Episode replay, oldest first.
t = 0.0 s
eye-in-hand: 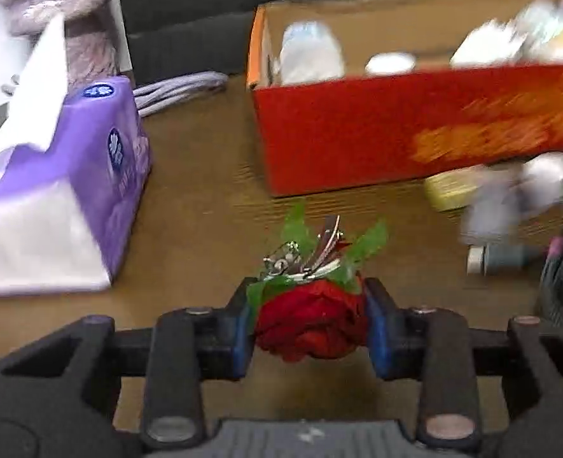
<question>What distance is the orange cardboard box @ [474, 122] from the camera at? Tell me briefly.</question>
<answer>25.1 centimetres.</answer>
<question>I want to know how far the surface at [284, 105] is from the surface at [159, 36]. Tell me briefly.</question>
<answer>Straight line: 29.6 centimetres.</answer>
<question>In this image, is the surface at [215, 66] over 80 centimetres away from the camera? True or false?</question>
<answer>false</answer>
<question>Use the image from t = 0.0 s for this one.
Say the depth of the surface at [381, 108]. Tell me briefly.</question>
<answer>The camera is 24.0 centimetres from the surface at [381, 108].</answer>
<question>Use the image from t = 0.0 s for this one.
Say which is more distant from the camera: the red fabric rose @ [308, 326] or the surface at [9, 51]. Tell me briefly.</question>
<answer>The surface at [9, 51] lies farther out.</answer>
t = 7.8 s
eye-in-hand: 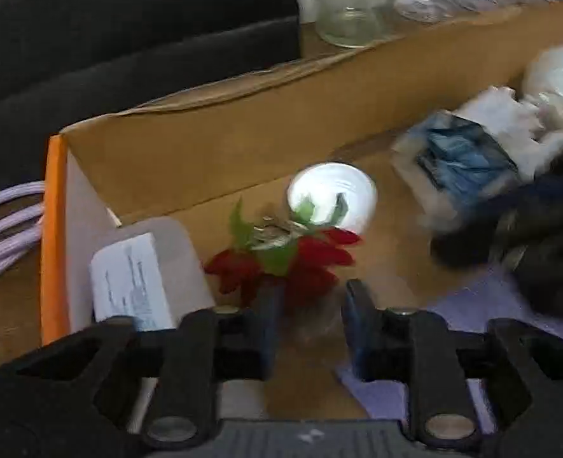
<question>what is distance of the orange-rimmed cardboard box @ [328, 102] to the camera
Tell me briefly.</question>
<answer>23.9 centimetres.</answer>
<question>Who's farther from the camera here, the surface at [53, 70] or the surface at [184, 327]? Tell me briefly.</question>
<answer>The surface at [53, 70] is farther.</answer>
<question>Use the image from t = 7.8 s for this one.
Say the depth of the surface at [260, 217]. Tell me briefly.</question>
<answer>Looks like 24.6 centimetres.</answer>
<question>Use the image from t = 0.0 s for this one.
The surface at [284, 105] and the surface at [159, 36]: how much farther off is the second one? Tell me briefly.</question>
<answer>The surface at [159, 36] is farther by 22.5 centimetres.</answer>
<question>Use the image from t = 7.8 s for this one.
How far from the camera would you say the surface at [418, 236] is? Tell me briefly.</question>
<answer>Somewhere near 22.8 centimetres.</answer>
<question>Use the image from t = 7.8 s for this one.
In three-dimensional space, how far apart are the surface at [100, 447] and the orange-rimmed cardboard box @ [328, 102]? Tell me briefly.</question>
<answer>They're about 21.1 centimetres apart.</answer>
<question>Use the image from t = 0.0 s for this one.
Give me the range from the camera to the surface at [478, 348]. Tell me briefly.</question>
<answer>Looks like 9.1 centimetres.</answer>
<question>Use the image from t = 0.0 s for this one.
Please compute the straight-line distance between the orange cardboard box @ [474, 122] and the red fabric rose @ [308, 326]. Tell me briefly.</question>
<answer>It comes to 18.0 centimetres.</answer>
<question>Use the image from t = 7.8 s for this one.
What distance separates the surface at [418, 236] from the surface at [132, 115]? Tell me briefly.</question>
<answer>Straight line: 14.9 centimetres.</answer>
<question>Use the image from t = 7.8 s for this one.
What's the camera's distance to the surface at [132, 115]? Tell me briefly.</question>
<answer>Close to 20.8 centimetres.</answer>
